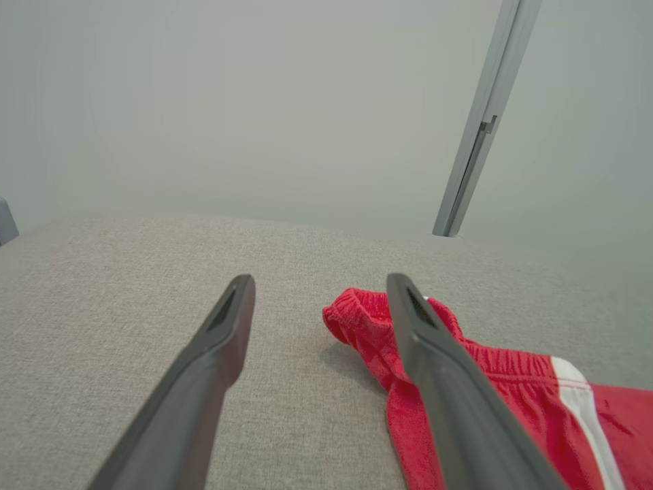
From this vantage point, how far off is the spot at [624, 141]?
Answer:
~68.1 cm
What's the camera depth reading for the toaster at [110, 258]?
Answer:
I can't tell, because I don't see any toaster.
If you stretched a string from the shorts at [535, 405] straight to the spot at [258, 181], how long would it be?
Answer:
~64.6 cm
